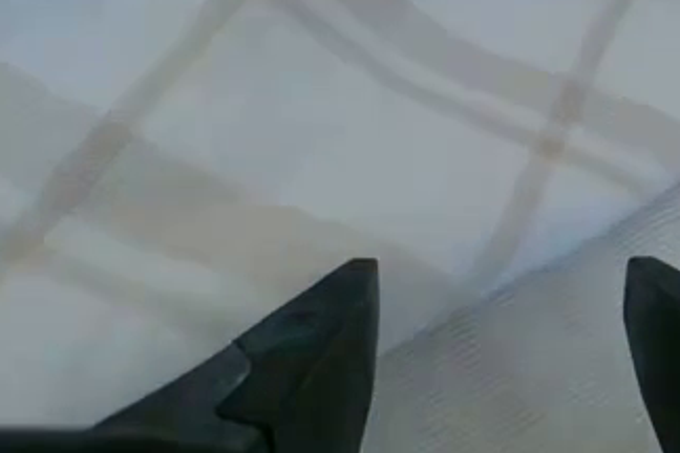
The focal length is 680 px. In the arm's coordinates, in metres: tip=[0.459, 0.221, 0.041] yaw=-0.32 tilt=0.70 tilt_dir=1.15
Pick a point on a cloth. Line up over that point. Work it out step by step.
Cloth: at (210, 47)
Going straight down, the gripper lands at: (473, 329)
Error right in the image: about -0.059 m
Error up in the image: about 0.057 m
Image right, in the arm's axes = (cos(yaw), sin(yaw)) = (cos(-0.32), sin(-0.32)) = (0.949, -0.315)
Image up, in the arm's axes = (-sin(yaw), cos(yaw)) = (0.315, 0.949)
Move = error right * image right + error up * image up = -0.059 * (0.949, -0.315) + 0.057 * (0.315, 0.949) = (-0.038, 0.073) m
New position = tip + move = (0.459, 0.221) + (-0.038, 0.073) = (0.421, 0.294) m
Distance to move = sqrt((-0.038)^2 + 0.073^2) = 0.082 m
Lined up before the move (within 0.02 m)? 0.082 >= 0.02, so no
